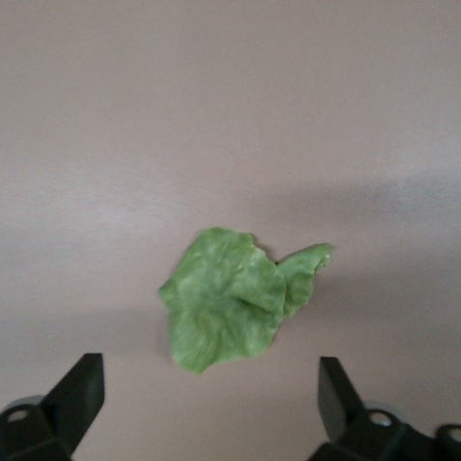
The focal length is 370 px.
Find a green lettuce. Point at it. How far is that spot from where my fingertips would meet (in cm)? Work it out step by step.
Where the fingertips would meet: at (212, 375), depth ≈ 16.4 cm
Green lettuce: at (227, 297), depth ≈ 28.1 cm
Ahead = object depth - fingertip depth = 28.1 - 16.4 = 11.7 cm
Right of the fingertips ≈ 0.4 cm
Down from the fingertips ≈ -1.5 cm
Total distance = sqrt(ahead^2 + right^2 + down^2) = sqrt(11.7^2 + 0.4^2 + (-1.5)^2) = 11.8 cm
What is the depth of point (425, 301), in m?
0.293
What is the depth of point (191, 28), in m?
0.285
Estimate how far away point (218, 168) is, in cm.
29.0
